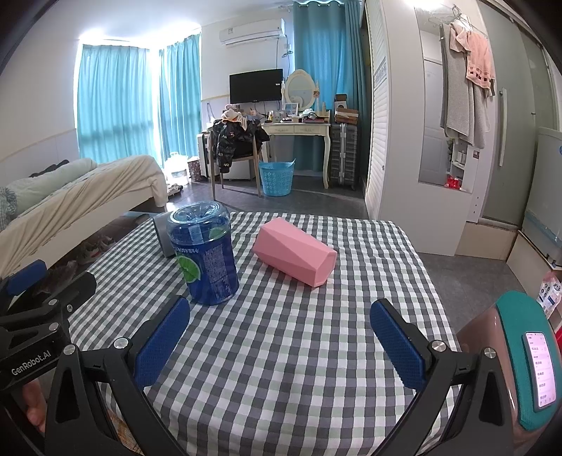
When you look at this photo, can you tell me which of the two, the pink faceted cup or point <363, 234>, is positioned farther away from the camera that took it? Not visible? Then just say "NOT_FOUND".
Answer: Point <363, 234>
please estimate depth for the table near <404, 246>
Not visible? Then just say "NOT_FOUND".
Answer: 0.34 metres
